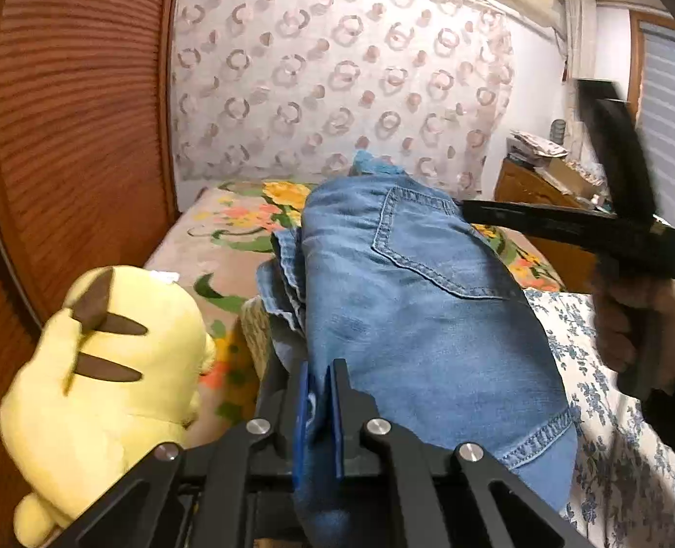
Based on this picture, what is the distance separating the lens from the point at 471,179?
6.442 ft

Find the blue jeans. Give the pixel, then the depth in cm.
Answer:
(419,309), 15.9 cm

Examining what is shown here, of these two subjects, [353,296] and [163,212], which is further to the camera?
[163,212]

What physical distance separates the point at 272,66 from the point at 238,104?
31.6 cm

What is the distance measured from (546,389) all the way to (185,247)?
796 millimetres

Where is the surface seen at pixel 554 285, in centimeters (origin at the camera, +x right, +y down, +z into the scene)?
(84.3, 3.0, 93.0)

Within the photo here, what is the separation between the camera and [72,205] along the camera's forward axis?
0.40m

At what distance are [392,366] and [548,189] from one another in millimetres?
1996

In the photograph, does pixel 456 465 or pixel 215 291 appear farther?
pixel 215 291

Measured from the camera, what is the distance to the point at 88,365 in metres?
0.24

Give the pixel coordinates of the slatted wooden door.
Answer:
(80, 114)

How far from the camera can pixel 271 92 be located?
1.53 m

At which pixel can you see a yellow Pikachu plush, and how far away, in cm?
[113, 381], 24.9 cm

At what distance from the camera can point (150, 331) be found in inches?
12.33

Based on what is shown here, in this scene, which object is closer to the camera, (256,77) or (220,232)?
(220,232)

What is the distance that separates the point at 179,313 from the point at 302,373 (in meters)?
0.33

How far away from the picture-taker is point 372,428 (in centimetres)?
7.3

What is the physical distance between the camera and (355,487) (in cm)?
6.1

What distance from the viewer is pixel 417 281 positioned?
17.7 centimetres

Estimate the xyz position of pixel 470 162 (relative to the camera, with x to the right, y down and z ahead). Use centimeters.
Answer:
(95.7, -81.0, 188.2)
